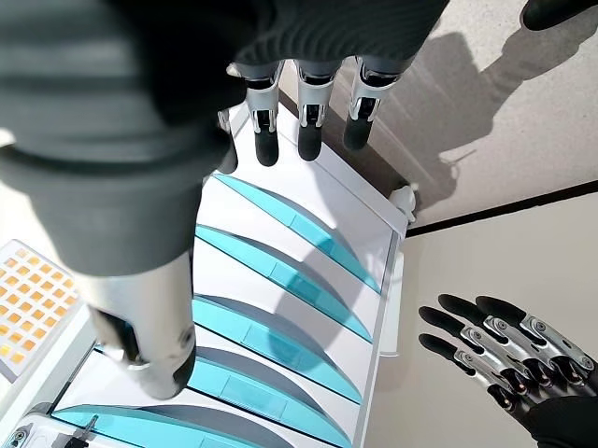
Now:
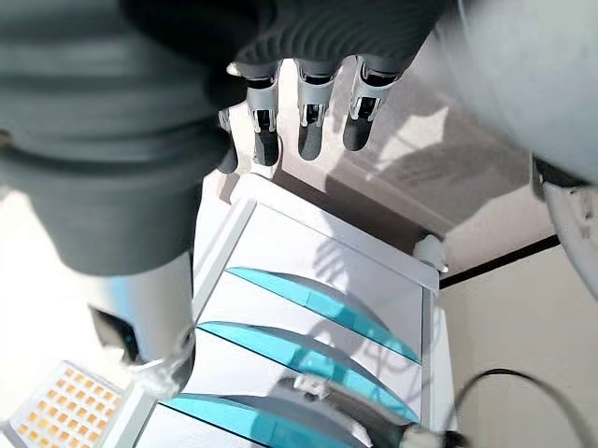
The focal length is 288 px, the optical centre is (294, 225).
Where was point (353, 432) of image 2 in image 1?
[318, 344]
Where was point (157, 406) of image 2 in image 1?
hidden
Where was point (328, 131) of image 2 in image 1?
hidden
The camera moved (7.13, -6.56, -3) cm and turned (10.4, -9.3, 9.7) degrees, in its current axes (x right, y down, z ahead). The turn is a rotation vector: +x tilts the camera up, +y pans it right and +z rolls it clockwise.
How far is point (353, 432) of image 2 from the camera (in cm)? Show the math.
In image 1: (318, 344)
Lens distortion: small
Without the rotation = (318, 344) rotated by (-10.4, 9.3, -9.7) degrees = (399, 405)
Disparity in x = 399 - 353 = 46 px
Pixels from centre = 399 - 294 = 105 px
Depth = (focal length * move right - pixels from centre * move ahead) / disparity = (288 * 7.13 - 105 * (-3)) / 46 = (2053.44 - (-315)) / 46 = 2368.44 / 46 = 51.5 cm
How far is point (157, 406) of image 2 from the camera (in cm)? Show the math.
In image 1: hidden, so can't triangulate
Estimated depth ~ 43.6 cm
